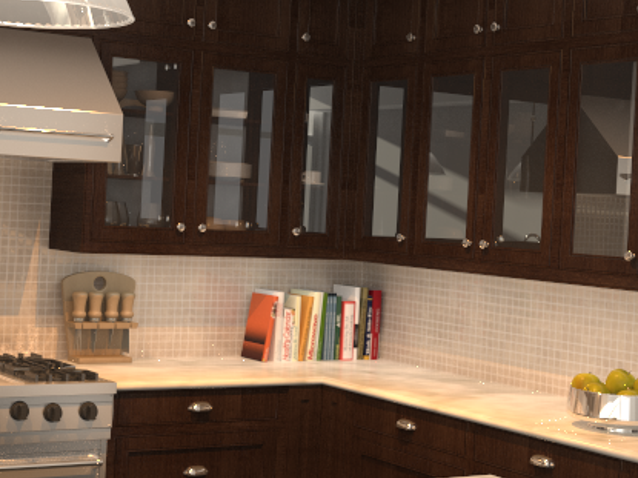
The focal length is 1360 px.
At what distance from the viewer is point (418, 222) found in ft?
17.2

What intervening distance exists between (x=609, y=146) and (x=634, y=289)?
0.47 m

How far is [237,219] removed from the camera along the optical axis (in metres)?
5.31

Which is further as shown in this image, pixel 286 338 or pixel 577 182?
pixel 286 338

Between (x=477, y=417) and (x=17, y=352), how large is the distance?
1797 millimetres

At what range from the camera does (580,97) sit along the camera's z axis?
15.0 feet

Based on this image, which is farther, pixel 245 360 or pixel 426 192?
pixel 245 360

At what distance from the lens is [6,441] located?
14.5 feet

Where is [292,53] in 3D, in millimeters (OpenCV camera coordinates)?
(-105, -743, 5409)

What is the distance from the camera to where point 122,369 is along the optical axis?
5.03 m

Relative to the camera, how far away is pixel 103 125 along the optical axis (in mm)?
4632

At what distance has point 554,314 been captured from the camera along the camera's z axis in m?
5.05

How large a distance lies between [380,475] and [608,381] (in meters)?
1.00

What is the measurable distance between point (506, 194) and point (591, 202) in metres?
0.41

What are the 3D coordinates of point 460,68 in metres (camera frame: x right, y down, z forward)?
(0.52, -0.63, 5.06)

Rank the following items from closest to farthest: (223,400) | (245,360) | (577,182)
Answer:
1. (577,182)
2. (223,400)
3. (245,360)

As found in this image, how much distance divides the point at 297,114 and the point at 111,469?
5.33ft

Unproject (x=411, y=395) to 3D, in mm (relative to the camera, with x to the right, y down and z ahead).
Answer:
(320, 547, 4790)

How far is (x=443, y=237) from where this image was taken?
5124 millimetres

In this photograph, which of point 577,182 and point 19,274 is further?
point 19,274

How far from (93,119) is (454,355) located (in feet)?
5.97

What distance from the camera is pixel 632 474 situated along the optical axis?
3.93m

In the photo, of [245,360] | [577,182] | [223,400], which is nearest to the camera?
[577,182]
